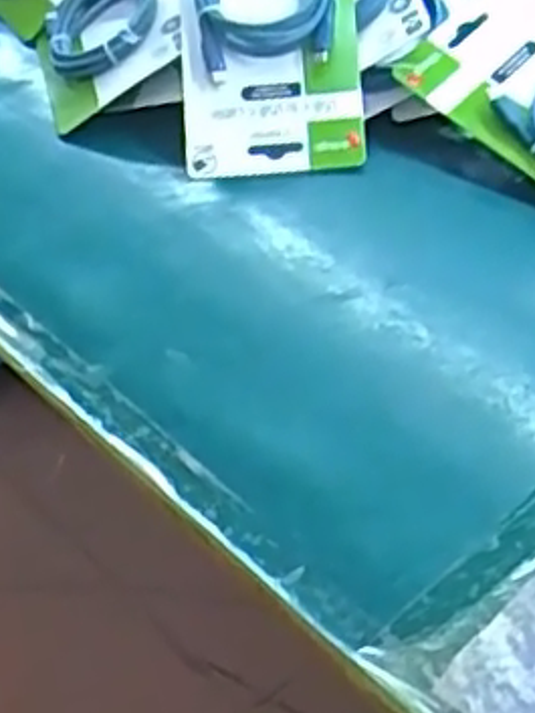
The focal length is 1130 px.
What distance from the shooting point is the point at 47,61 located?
2.382 ft

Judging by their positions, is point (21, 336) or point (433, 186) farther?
point (433, 186)

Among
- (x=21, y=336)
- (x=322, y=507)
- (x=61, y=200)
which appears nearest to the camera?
(x=322, y=507)

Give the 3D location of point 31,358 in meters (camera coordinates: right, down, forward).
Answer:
(-0.115, 0.001, 0.545)

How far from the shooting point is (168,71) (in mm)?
663

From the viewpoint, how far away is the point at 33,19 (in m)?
0.767

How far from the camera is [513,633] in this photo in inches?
16.62

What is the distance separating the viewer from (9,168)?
2.167ft

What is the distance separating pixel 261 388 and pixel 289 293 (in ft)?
0.207

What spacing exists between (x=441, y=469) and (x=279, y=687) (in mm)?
789

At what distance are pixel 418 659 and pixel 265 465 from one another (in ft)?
0.367

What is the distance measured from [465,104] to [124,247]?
0.204 metres

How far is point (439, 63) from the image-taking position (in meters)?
0.649

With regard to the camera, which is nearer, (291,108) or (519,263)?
(519,263)

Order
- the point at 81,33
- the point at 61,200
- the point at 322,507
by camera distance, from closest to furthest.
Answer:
the point at 322,507, the point at 61,200, the point at 81,33

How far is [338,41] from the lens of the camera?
0.646 m

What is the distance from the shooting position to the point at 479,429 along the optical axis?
496 mm

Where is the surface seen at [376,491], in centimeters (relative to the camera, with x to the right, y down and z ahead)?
(4.5, 5.7, 47.3)

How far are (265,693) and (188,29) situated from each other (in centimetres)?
78.3

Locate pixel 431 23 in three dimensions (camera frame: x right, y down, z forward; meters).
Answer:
(0.092, -0.187, 0.658)

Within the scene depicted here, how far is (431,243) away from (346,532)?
19.4 cm

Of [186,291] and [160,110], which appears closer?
[186,291]

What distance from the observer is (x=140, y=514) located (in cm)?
131.8
